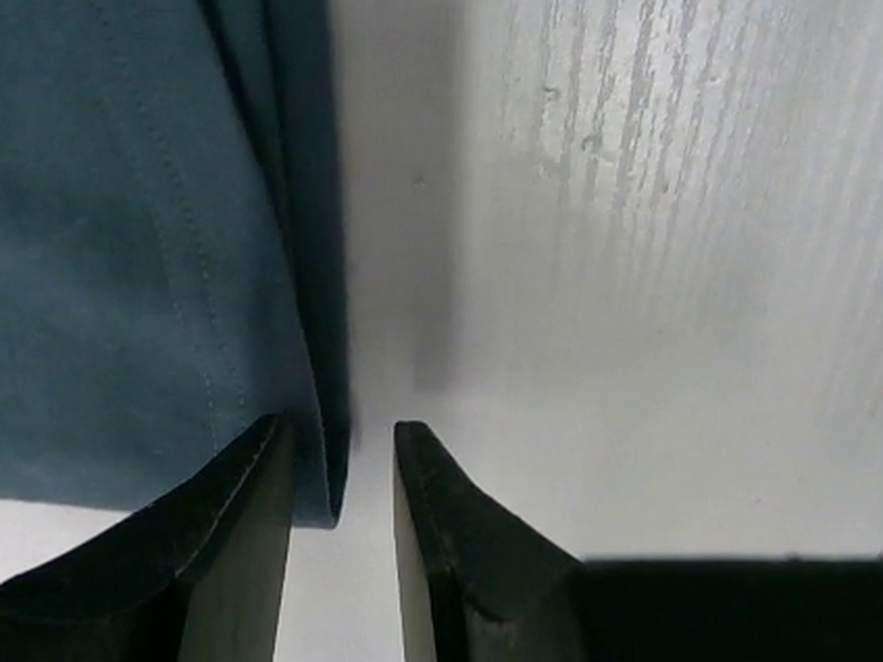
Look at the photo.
- range to the blue cloth located at (x=28, y=173) from gripper tips: 70mm
